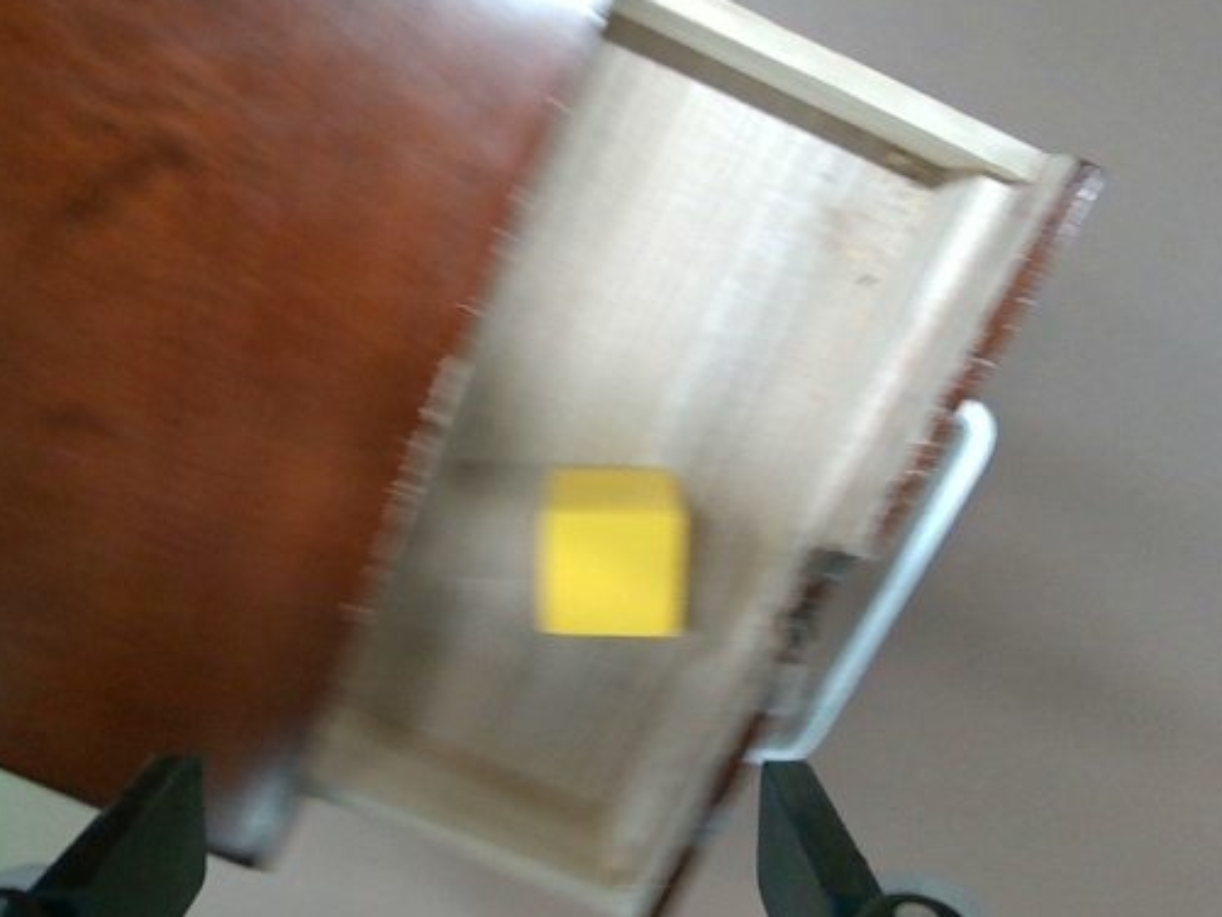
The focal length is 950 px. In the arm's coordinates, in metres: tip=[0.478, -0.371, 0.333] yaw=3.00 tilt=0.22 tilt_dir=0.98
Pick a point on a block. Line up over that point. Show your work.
Block: at (613, 525)
Going straight down, the gripper lands at: (568, 427)
Error right in the picture ≈ 0.019 m
Error up in the picture ≈ -0.022 m
Picture right, in the arm's axes = (cos(yaw), sin(yaw)) = (cos(3.00), sin(3.00)) = (-0.990, 0.141)
Picture up, in the arm's axes = (-sin(yaw), cos(yaw)) = (-0.141, -0.990)
Move = error right × picture right + error up × picture up = 0.019 × (-0.990, 0.141) + (-0.022) × (-0.141, -0.990) = (-0.016, 0.024) m
New position = tip + move = (0.478, -0.371) + (-0.016, 0.024) = (0.462, -0.347) m
Length of the move = √((-0.016)² + 0.024²) = 0.029 m
Already lined up (within 0.02 m)? 0.029 ≥ 0.02, so no
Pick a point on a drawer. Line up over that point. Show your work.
Drawer: at (774, 257)
Going straight down, the gripper lands at: (568, 427)
Error right in the picture ≈ 0.079 m
Error up in the picture ≈ 0.066 m
Picture right, in the arm's axes = (cos(yaw), sin(yaw)) = (cos(3.00), sin(3.00)) = (-0.990, 0.141)
Picture up, in the arm's axes = (-sin(yaw), cos(yaw)) = (-0.141, -0.990)
Move = error right × picture right + error up × picture up = 0.079 × (-0.990, 0.141) + 0.066 × (-0.141, -0.990) = (-0.088, -0.054) m
New position = tip + move = (0.478, -0.371) + (-0.088, -0.054) = (0.390, -0.425) m
Length of the move = √((-0.088)² + (-0.054)²) = 0.103 m
Already lined up (within 0.02 m)? 0.103 ≥ 0.02, so no
